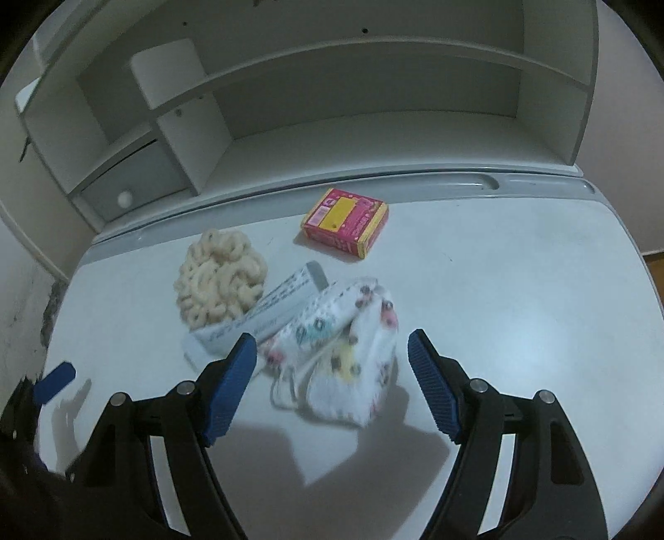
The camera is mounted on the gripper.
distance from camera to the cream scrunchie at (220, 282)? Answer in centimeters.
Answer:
About 15.7 cm
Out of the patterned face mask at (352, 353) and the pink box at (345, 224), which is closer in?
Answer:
The patterned face mask
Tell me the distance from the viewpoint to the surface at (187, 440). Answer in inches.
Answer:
About 1.9 in
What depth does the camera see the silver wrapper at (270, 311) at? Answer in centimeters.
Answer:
About 15.4 cm
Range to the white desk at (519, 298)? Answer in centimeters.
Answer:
About 13.6 cm
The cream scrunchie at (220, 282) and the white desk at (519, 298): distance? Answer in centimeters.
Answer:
About 19.9 cm
